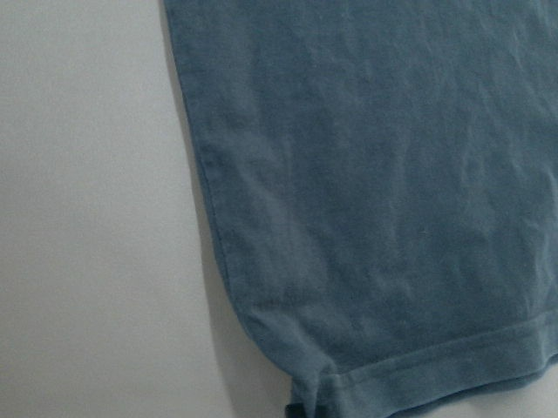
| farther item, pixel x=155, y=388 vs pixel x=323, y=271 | pixel x=323, y=271 |
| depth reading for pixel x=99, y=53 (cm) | 17.5 |
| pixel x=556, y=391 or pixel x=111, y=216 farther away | pixel x=556, y=391 |
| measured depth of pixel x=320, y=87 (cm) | 19.9 |
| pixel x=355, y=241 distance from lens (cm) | 18.8 |
